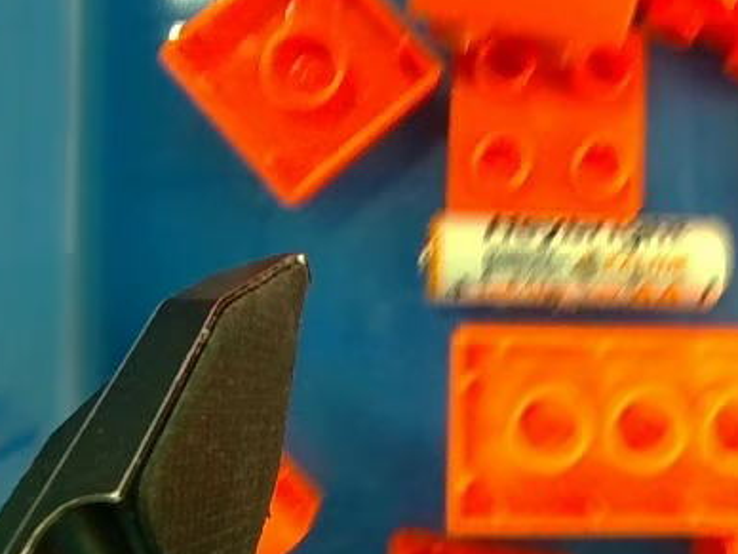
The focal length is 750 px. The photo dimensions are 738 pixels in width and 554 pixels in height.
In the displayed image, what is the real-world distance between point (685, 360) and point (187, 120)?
92 millimetres

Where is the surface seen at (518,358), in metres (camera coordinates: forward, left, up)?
(0.116, -0.023, -0.013)

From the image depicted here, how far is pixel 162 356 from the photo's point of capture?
0.240 feet

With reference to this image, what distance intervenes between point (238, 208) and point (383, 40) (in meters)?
0.038

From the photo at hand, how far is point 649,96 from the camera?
131 millimetres

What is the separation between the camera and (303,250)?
13.3 centimetres

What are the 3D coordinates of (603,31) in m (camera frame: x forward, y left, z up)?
(0.111, -0.036, 0.038)

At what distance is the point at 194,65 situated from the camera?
12.1 centimetres

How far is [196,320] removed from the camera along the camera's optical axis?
0.077 metres

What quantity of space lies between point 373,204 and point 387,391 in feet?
0.107

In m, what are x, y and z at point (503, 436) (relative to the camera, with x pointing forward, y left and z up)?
(0.115, -0.021, -0.024)

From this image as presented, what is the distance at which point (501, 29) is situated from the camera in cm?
11.3

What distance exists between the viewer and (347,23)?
0.124 m

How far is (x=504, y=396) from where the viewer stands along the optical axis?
0.380 feet

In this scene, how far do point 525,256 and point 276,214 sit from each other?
0.044 metres

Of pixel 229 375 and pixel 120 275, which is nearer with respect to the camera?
pixel 229 375

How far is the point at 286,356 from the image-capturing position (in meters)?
0.097

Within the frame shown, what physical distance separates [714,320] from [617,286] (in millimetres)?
24

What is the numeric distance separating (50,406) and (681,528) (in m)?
0.101

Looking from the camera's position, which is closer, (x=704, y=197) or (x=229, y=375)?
(x=229, y=375)
